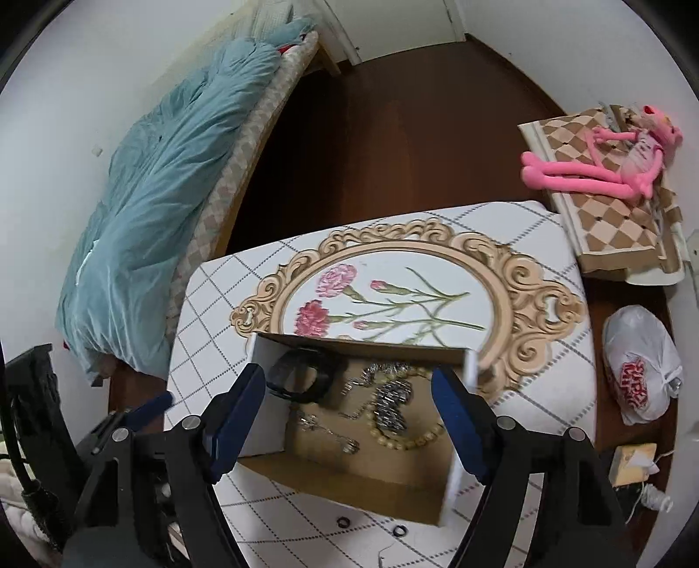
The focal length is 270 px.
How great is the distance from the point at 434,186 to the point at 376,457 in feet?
2.810

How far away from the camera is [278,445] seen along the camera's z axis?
24.0 centimetres

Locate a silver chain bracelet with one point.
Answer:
(391, 404)

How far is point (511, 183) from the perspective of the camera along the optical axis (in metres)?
0.714

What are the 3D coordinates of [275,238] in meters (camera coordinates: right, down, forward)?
(-0.298, -0.241, 1.063)

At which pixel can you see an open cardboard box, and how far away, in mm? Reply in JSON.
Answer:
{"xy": [271, 437], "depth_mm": 232}

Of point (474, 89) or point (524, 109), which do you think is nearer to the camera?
point (524, 109)

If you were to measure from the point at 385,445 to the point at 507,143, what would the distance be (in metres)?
1.068

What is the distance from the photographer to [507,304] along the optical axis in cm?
21.0

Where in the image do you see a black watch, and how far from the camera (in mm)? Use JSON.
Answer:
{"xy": [302, 378], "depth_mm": 267}

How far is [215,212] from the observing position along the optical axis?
52.4 centimetres

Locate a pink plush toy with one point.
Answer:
[612,162]

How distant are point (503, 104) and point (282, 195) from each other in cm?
112.8

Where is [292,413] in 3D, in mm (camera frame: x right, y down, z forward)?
(-58, 121, 257)

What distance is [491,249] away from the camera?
23.3cm

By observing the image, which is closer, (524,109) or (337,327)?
(337,327)

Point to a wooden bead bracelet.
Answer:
(407, 444)

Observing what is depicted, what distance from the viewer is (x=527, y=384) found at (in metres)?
0.179

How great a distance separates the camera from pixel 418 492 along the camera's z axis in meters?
0.174

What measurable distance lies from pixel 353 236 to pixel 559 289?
228 millimetres

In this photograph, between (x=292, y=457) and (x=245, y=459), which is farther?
(x=292, y=457)

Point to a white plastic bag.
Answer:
(642, 372)

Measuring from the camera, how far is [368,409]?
0.225m
